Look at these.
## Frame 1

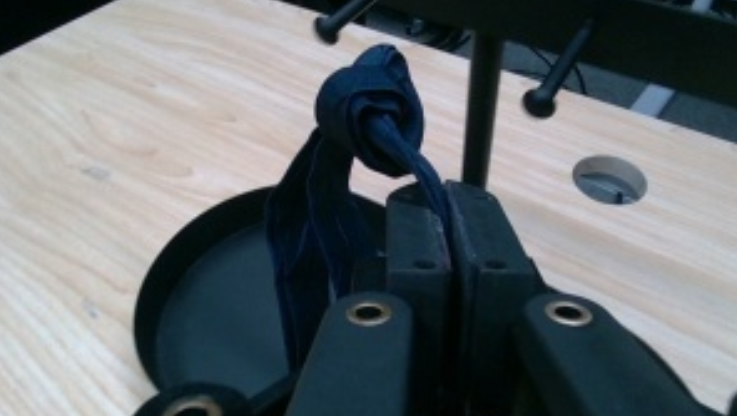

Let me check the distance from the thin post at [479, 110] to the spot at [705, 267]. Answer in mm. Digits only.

202

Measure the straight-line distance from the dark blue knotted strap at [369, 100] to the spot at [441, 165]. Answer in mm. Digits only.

284

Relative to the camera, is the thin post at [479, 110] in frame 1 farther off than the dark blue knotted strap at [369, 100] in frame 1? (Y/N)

Y

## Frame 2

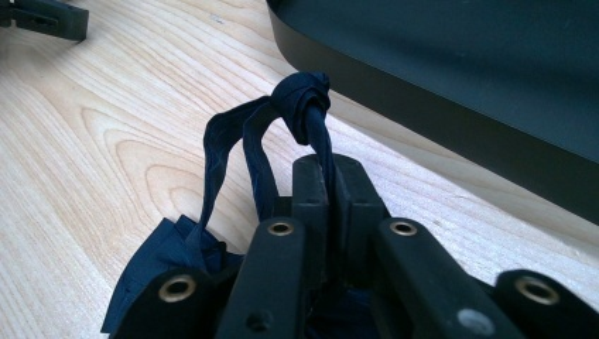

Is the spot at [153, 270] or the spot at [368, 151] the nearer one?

spot at [153, 270]

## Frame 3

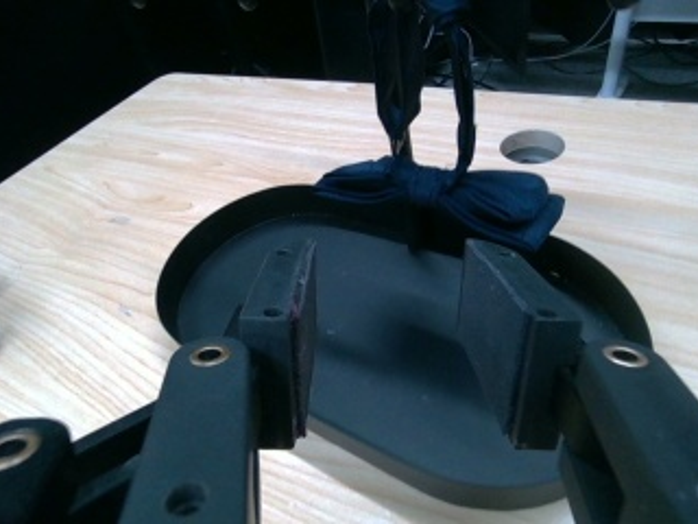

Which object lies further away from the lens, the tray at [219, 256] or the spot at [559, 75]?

spot at [559, 75]

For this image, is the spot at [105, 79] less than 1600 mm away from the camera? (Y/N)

Y

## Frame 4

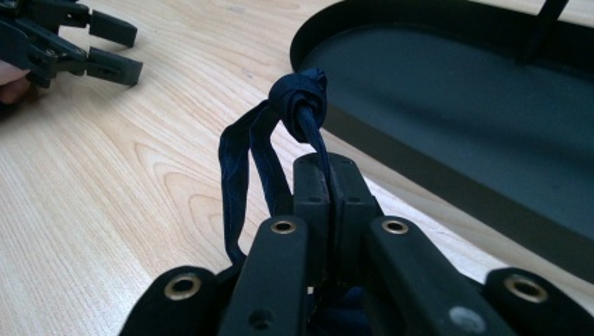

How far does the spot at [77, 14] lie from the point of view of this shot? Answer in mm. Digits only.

284

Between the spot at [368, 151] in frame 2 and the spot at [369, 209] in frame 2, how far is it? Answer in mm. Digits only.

71

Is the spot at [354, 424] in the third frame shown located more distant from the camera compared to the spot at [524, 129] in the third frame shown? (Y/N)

N

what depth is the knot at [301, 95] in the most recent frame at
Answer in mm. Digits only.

99

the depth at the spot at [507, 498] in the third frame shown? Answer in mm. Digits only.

193

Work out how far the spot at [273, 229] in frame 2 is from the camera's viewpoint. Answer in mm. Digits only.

75

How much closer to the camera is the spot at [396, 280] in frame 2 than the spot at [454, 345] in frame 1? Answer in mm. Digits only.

25

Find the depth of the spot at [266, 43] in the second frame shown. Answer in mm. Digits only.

199

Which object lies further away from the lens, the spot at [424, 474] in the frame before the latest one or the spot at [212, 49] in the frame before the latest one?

spot at [212, 49] in the frame before the latest one

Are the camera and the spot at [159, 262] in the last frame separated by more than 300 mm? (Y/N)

N

